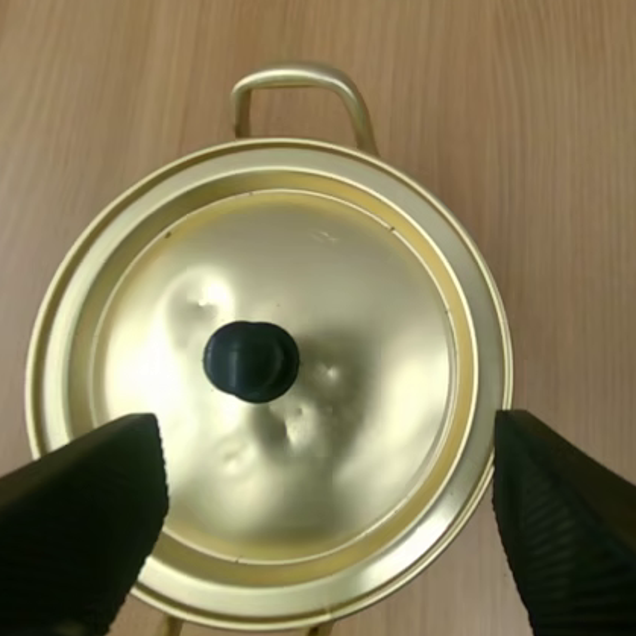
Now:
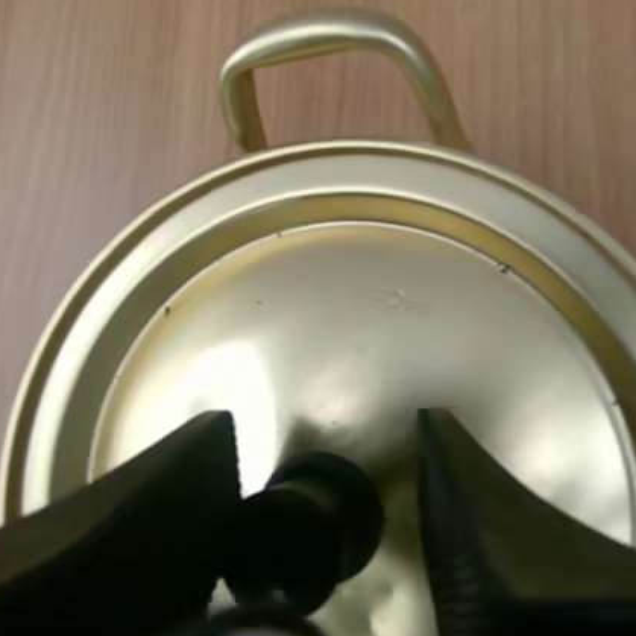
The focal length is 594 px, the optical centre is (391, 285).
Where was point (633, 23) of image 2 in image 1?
[468, 138]
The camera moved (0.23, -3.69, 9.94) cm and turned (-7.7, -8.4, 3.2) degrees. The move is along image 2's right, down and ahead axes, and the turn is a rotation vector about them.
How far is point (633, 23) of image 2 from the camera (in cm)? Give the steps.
Match in image 1: (468, 138)
Lens distortion: small
With the camera's turn undone = (468, 138) rotated by (7.7, 8.4, -3.2) degrees = (553, 37)
Shift in x = 553 − 633 = -80 px
Pixels from centre = 553 − 391 = 162 px
Depth = (focal length × move right − pixels from centre × move ahead) / shift = (594 × 0.23 − 162 × 9.94) / (-80) = (136.62 − 1610.28) / (-80) = -1473.66 / (-80) = 18.4 cm
